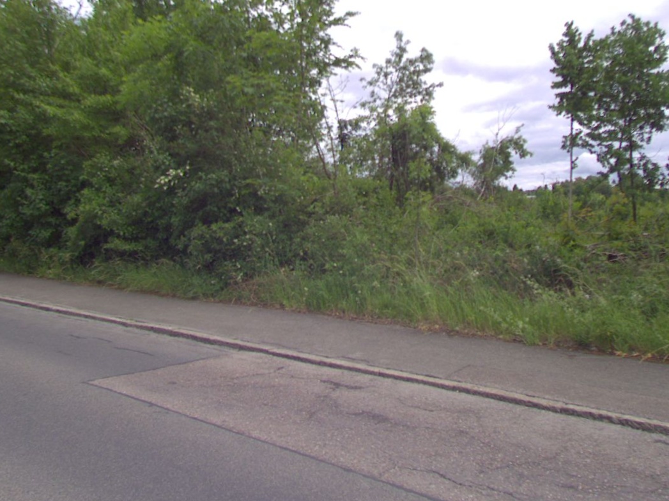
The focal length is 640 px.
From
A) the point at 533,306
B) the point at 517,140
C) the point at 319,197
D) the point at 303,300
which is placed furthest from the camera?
the point at 517,140

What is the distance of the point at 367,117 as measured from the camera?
2129cm

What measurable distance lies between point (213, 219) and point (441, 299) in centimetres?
489

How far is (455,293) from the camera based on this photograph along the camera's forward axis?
27.0ft

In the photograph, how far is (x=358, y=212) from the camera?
10.3m

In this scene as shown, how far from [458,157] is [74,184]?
40.9 feet

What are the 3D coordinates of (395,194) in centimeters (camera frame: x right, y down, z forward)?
(116, -104, 1215)

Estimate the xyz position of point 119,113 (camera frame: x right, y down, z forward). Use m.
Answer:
(-5.10, -3.17, 14.90)

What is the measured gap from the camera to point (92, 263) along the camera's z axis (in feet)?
46.8

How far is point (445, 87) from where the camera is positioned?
3730cm

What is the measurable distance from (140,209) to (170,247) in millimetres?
986

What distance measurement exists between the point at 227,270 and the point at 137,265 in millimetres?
2397

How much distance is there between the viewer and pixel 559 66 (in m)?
23.1

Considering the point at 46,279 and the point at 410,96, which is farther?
the point at 410,96

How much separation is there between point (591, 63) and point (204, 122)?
55.4 ft

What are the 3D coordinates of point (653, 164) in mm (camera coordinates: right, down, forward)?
(12418, -3277, 24636)

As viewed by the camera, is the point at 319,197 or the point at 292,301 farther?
the point at 319,197

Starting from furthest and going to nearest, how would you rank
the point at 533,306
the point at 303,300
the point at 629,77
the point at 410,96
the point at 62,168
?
the point at 410,96
the point at 629,77
the point at 62,168
the point at 303,300
the point at 533,306

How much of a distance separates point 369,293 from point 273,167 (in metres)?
3.88

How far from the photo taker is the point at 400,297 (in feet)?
28.7

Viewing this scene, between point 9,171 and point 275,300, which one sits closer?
point 275,300

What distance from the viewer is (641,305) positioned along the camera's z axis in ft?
23.4

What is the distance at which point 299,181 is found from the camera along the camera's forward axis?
1132cm
